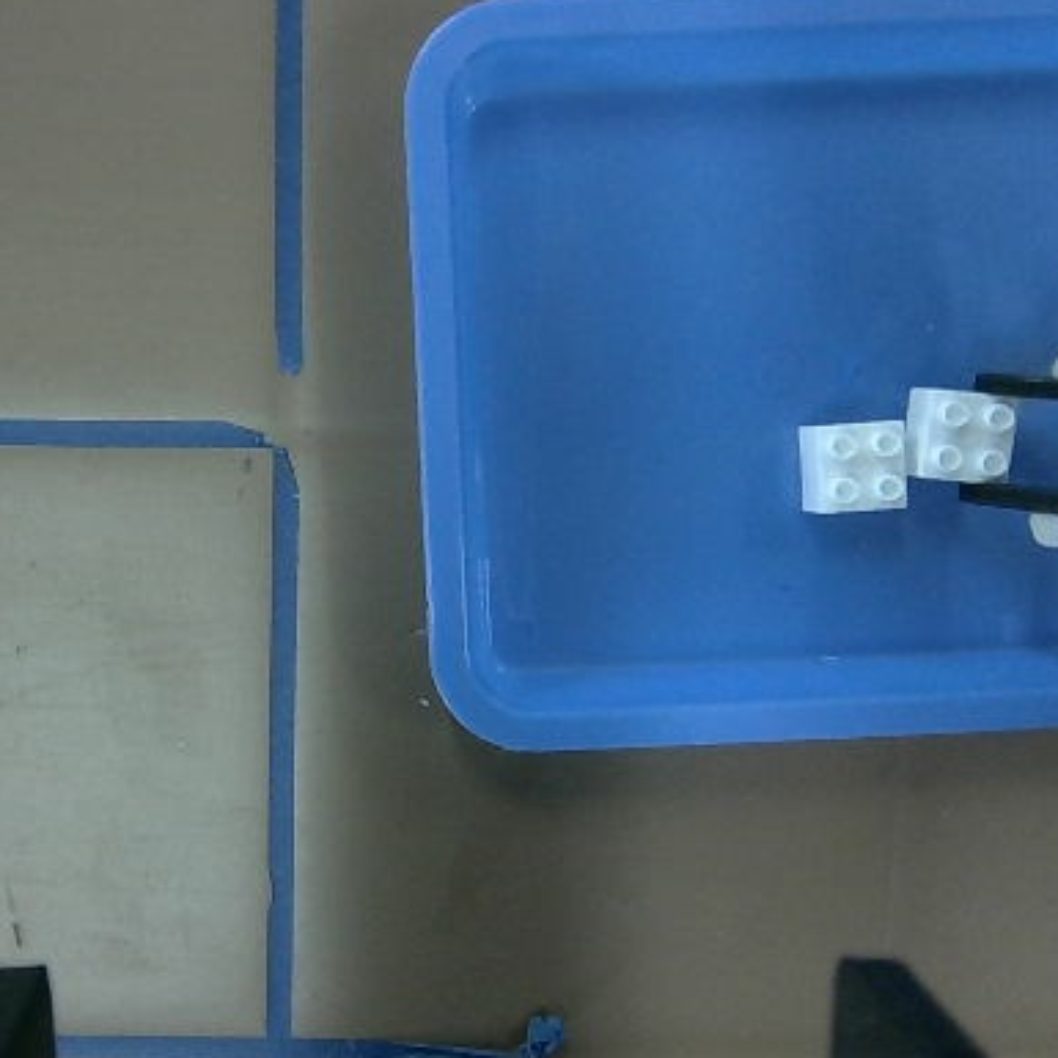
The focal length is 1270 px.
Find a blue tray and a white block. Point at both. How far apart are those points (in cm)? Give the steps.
Blue tray: pixel (718, 218), depth: about 48.0 cm
White block: pixel (853, 460), depth: about 46.6 cm
Difference across the image: about 10.2 cm
Depth difference = 48.0 - 46.6 = 1.4 cm
Distance = sqrt(difference across the image^2 + depth difference^2) = sqrt(10.2^2 + 1.4^2) = 10.3 cm
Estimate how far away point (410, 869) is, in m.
0.49
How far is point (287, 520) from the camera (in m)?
0.49
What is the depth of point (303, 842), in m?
0.49
